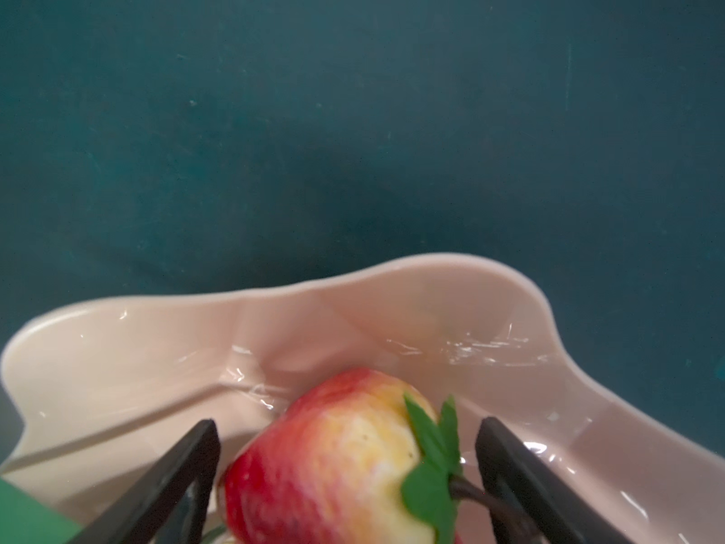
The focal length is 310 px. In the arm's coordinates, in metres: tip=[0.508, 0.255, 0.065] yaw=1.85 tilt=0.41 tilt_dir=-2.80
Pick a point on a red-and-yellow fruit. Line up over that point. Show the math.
Red-and-yellow fruit: at (310, 484)
Going straight down, the gripper lands at: (339, 439)
Offset right in the picture ≈ -0.007 m
Offset up in the picture ≈ 0.001 m
Picture right, in the arm's axes = (cos(yaw), sin(yaw)) = (cos(1.85), sin(1.85)) = (-0.276, 0.961)
Picture up, in the arm's axes = (-sin(yaw), cos(yaw)) = (-0.961, -0.276)
Move = offset right · picture right + offset up · picture up = -0.007 · (-0.276, 0.961) + 0.001 · (-0.961, -0.276) = (0.001, -0.007) m
Target = tip + move = (0.508, 0.255) + (0.001, -0.007) = (0.509, 0.248) m
Length of the move = √(0.001² + (-0.007)²) = 0.007 m
Lined up to begin with (within 0.02 m)? 0.007 < 0.02, so yes
